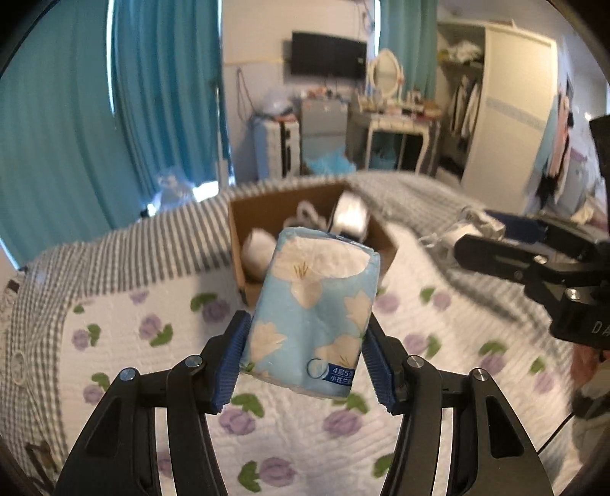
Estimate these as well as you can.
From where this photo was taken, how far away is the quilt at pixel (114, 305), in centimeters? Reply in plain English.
The quilt at pixel (114, 305) is at a depth of 33 centimeters.
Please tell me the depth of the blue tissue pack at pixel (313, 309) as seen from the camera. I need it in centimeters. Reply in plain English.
From the lens, the blue tissue pack at pixel (313, 309) is about 10 centimeters away.
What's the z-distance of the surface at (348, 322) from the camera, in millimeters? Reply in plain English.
The camera is separated from the surface at (348, 322) by 100 millimeters.
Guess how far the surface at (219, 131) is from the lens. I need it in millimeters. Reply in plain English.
The distance from the camera to the surface at (219, 131) is 1739 millimeters.
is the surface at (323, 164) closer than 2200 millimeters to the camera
Yes.
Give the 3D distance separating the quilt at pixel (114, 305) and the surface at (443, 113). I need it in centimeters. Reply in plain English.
The actual distance between the quilt at pixel (114, 305) and the surface at (443, 113) is close to 317 centimeters.
